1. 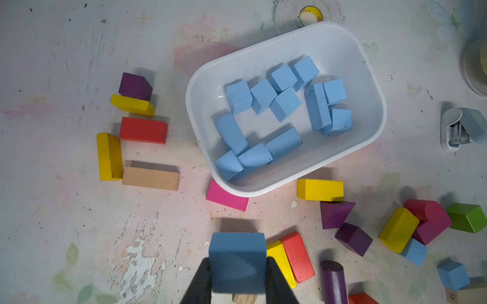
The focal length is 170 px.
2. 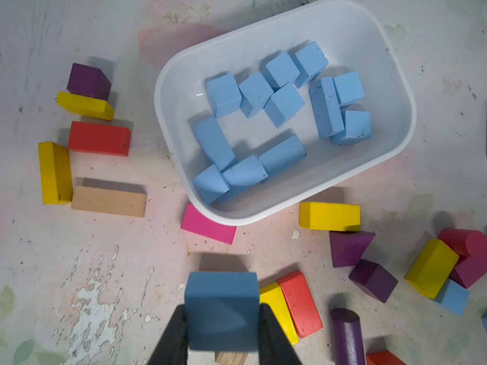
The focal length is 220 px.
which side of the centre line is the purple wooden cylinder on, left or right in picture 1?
right
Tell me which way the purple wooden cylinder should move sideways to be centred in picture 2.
left
